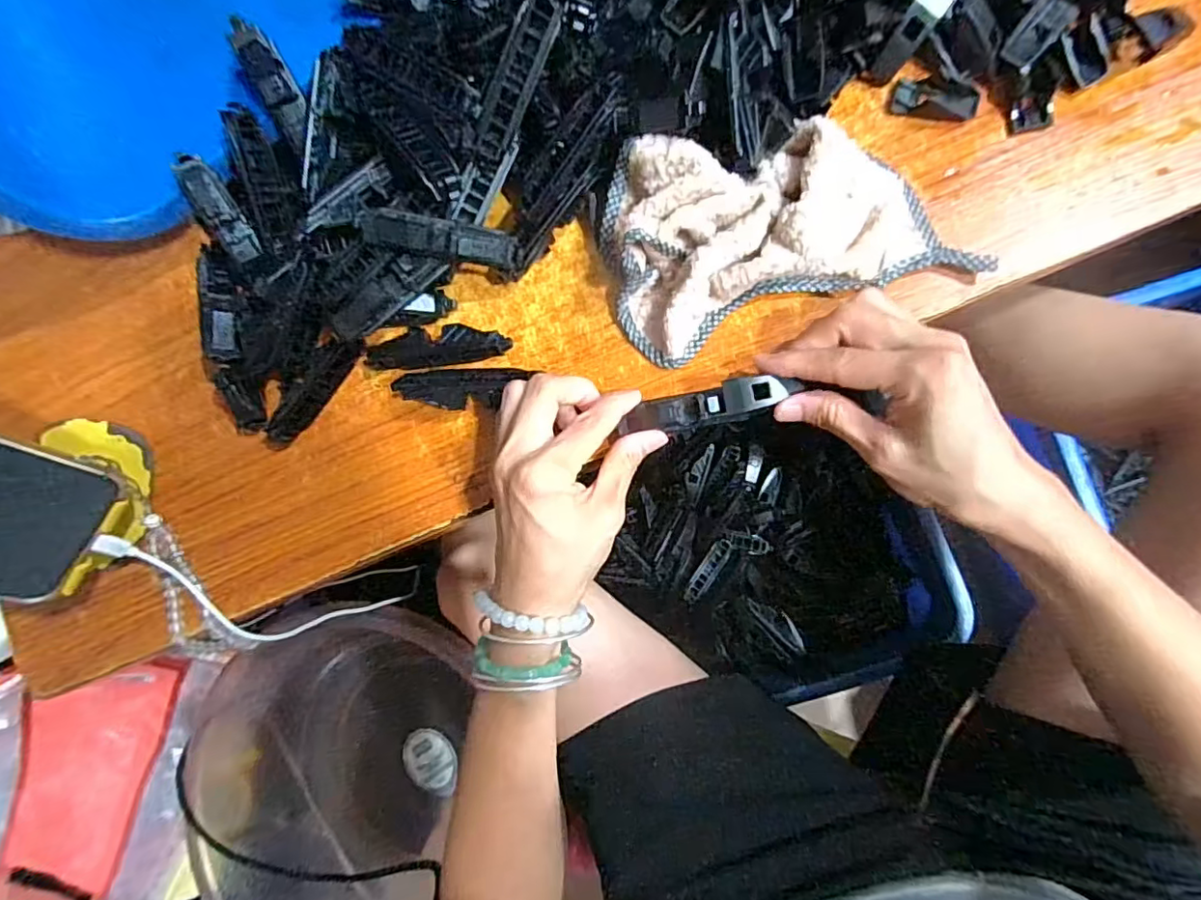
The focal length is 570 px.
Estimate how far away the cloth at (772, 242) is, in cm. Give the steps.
Edges: (651, 362), (989, 257)
Physical span ≈ 17.8 cm
Apparent span = √((989 - 651)² + (362 - 257)²) = 354 px
Distance from the camera = focal length · physical span / apparent span = 570 · 17.8 / 354 = 28.7 cm
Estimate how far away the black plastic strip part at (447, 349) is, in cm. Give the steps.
Edges: (365, 358), (512, 341)
Physical span ≈ 8.4 cm
Apparent span = √((512 - 365)² + (358 - 341)²) = 148 px
Distance from the camera = focal length · physical span / apparent span = 570 · 8.4 / 148 = 32.4 cm
